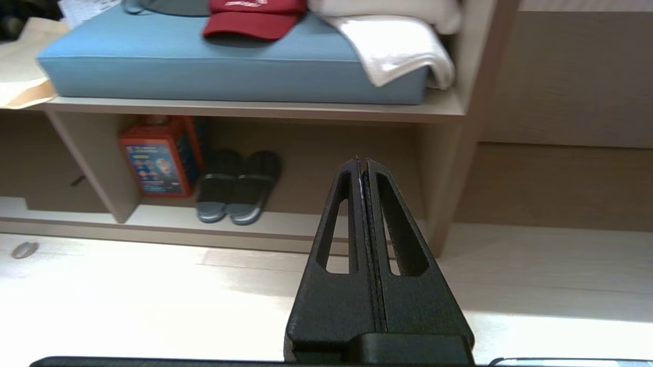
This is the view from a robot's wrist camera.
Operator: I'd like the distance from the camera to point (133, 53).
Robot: About 61.6cm.
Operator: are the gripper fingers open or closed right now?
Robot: The fingers are closed, pressed together.
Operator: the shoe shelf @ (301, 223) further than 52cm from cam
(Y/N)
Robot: Y.
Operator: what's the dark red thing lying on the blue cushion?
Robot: a baseball cap
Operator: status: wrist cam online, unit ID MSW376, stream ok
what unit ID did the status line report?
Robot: The unit ID reported is MSW376.
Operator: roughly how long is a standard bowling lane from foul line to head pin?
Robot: It's about 18.3 m, or 60 ft.
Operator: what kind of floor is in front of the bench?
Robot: It's a pale, wood-look plank floor.
